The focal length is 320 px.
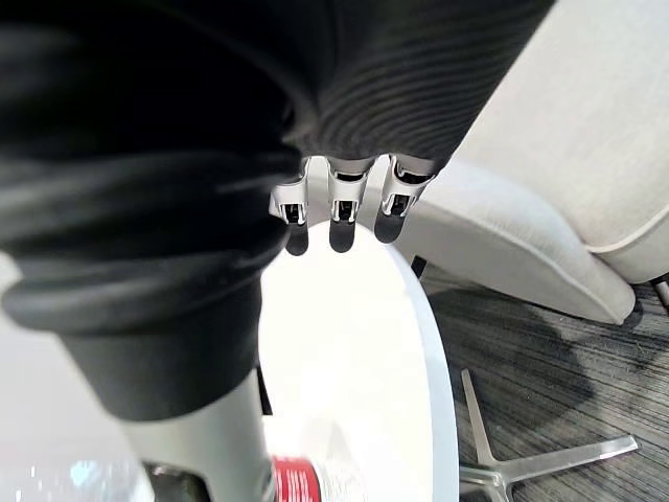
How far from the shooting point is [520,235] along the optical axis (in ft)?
1.023

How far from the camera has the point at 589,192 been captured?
0.310 m

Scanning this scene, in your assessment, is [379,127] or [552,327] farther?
[552,327]

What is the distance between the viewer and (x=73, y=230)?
4.2 centimetres

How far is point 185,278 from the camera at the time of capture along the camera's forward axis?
0.050m

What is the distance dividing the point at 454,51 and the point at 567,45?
0.441m

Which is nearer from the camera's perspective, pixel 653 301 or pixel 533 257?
pixel 533 257

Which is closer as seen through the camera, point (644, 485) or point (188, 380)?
point (188, 380)

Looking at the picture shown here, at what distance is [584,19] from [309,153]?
18.24 inches

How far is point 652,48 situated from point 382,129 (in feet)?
1.293

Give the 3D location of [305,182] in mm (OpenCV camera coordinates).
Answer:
(-8, -33, 131)

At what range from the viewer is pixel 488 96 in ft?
0.229

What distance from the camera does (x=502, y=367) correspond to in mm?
691

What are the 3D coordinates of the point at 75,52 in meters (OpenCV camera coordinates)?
(-0.026, -0.022, 0.033)

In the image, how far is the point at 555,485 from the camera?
1.794ft

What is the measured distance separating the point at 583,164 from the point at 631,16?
15.6 centimetres

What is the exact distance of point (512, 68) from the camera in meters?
0.404

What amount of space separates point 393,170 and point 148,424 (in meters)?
0.104

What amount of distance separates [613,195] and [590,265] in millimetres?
79

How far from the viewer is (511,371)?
0.673m

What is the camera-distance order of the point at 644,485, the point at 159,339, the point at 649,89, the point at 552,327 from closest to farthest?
the point at 159,339 → the point at 649,89 → the point at 644,485 → the point at 552,327

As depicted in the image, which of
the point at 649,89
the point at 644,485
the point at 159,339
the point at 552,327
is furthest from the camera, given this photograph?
the point at 552,327

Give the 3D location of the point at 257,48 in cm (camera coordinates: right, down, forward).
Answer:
(-0.8, -2.7, 4.1)
